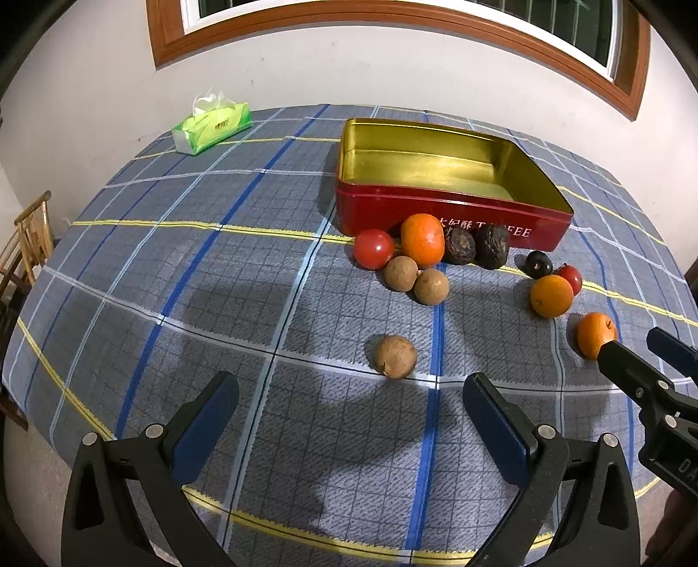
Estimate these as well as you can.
**the surface at column 512, row 438 or the surface at column 130, row 388 nearer to camera**
the surface at column 512, row 438

**What's the range from the camera to the surface at column 309, row 169?**
30.1 centimeters

**does the surface at column 421, row 340 exceed 40 centimeters in distance from the camera
Yes or no?**
no

